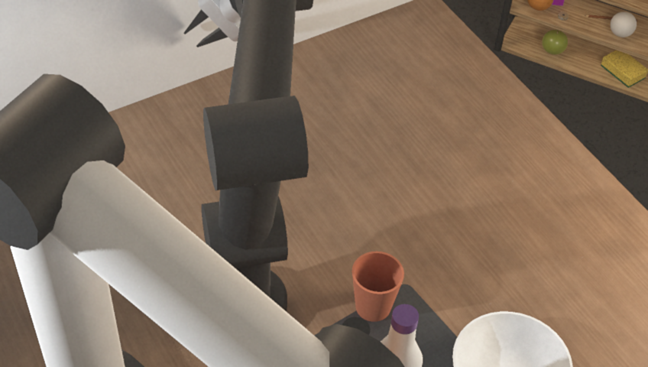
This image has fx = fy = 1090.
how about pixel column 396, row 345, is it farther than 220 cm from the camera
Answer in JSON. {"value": false}
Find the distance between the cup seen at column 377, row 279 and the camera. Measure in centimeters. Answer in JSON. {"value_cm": 151}
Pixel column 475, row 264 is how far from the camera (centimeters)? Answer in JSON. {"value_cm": 157}
